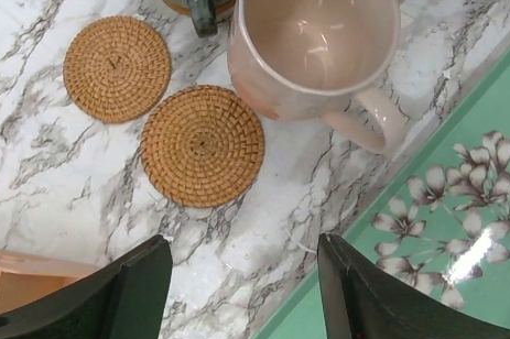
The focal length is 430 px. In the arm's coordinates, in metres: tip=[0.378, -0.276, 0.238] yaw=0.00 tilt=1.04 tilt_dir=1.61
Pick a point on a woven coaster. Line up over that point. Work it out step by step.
Woven coaster: at (202, 149)
Where the gripper would land: (271, 254)
Error right in the picture ~ -0.059 m
Error up in the picture ~ 0.090 m
Picture right, in the arm's axes = (cos(yaw), sin(yaw)) = (cos(0.00), sin(0.00)) = (1.000, 0.000)
Picture up, in the arm's axes = (-sin(yaw), cos(yaw)) = (0.000, 1.000)
Move = error right * picture right + error up * picture up = -0.059 * (1.000, 0.000) + 0.090 * (0.000, 1.000) = (-0.059, 0.090) m
New position = tip + move = (0.378, -0.276) + (-0.059, 0.090) = (0.319, -0.186) m
Distance to move = sqrt((-0.059)**2 + 0.090**2) = 0.108 m
Already lined up (within 0.02 m)? 0.108 >= 0.02, so no
